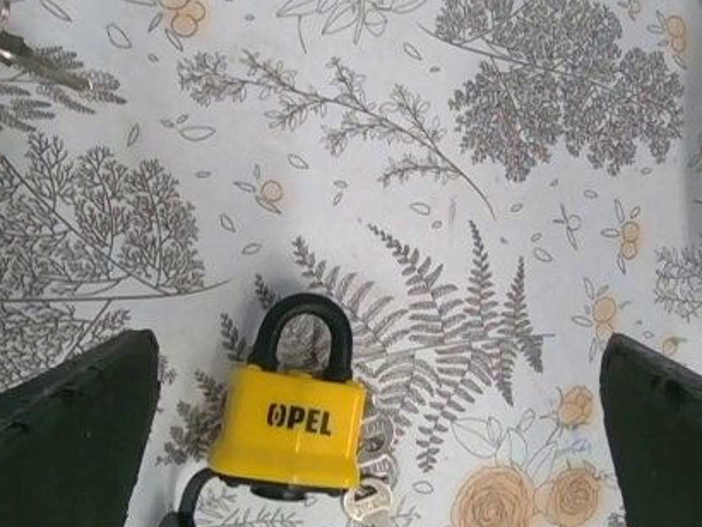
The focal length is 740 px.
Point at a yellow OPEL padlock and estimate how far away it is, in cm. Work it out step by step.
Pixel: (281, 452)
Edges: (221, 434), (341, 493)
Size in pixels = √((341 − 221)² + (493 − 434)²) = 134 px
Actual size ≈ 4.4 cm
Depth = focal length × actual size ÷ size in pixels = 740 × 4.4 ÷ 134 = 24.3 cm
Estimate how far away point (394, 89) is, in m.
0.277
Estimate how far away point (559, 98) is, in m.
0.308
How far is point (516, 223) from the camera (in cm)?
30.2
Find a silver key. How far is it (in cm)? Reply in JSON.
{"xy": [362, 509], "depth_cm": 27.8}
